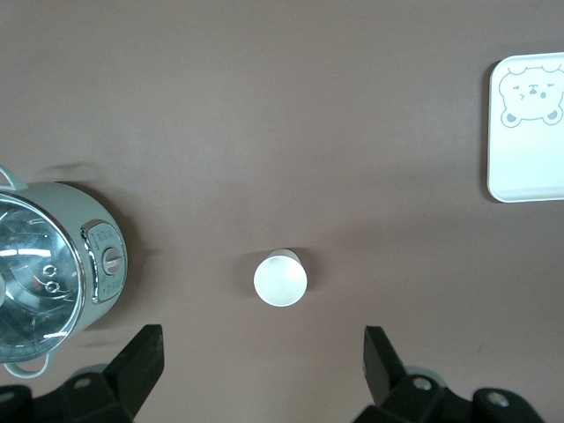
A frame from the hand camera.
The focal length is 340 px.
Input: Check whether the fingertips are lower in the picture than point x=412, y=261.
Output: Yes.
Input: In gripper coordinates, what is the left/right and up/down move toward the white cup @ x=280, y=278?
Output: Right by 0.4 centimetres, down by 5.6 centimetres.
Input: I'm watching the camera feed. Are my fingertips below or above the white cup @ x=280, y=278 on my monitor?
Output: Below.
